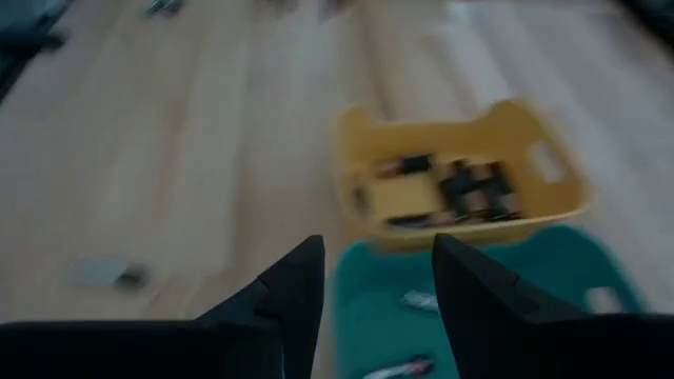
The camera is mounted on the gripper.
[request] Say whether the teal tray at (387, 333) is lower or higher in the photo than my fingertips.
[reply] lower
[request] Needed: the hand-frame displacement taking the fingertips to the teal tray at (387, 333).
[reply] right: 0.017 m, down: 0.096 m, forward: 0.068 m
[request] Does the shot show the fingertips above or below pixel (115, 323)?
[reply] above
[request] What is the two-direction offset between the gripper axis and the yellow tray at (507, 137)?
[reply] right: 0.119 m, up: 0.001 m
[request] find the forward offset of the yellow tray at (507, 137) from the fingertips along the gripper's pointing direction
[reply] 0.170 m
